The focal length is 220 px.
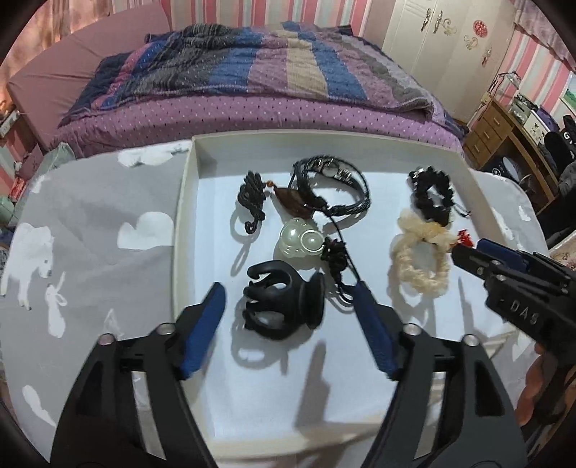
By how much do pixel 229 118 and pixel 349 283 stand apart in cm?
76.9

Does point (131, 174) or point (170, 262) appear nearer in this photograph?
point (170, 262)

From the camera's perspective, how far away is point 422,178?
20.3cm

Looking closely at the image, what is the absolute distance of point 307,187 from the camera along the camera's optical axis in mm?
180

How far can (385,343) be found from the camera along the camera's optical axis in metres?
0.071

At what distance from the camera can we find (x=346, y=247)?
0.583ft

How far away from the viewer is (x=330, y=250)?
157 millimetres

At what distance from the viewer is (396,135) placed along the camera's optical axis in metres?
0.792

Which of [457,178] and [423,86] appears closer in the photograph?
[457,178]

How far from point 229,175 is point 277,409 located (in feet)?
0.644

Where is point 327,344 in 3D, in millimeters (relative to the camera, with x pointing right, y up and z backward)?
(28, -80, -140)

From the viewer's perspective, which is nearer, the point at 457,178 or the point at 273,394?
the point at 273,394

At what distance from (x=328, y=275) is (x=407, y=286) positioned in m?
0.074

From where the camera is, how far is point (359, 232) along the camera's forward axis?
18.6 centimetres

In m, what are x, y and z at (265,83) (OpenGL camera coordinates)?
(-0.089, 0.572, -0.736)

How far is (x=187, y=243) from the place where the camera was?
0.483ft

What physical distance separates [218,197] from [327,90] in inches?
31.52
